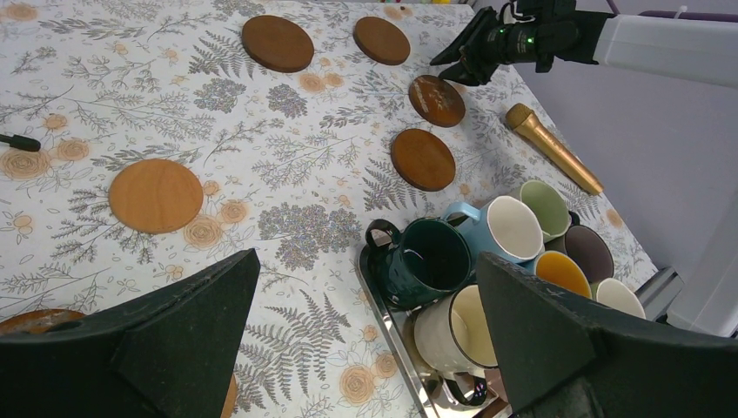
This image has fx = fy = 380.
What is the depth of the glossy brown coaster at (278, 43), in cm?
54.9
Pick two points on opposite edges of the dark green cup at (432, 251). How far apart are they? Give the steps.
Real span ≈ 11.2 cm
Edge pixels: (374, 270), (464, 241)
Span in pixels = sqrt((464 - 374)^2 + (270 - 241)^2) = 95 px
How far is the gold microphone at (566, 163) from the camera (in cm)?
73.5
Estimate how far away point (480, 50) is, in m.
0.593
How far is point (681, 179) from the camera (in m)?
0.672
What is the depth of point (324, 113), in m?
0.556
